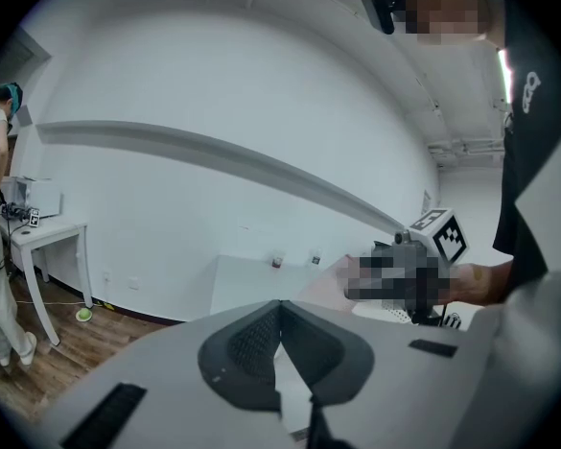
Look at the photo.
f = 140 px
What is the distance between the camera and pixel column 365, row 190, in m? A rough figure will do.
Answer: approximately 1.22 m
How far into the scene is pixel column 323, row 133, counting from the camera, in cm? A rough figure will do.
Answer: approximately 99 cm
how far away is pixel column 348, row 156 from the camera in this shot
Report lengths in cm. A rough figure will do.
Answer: approximately 110 cm
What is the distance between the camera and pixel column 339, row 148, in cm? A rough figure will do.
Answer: approximately 106 cm
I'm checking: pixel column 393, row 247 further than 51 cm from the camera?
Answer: nope
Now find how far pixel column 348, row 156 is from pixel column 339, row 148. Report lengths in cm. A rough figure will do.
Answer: approximately 11 cm
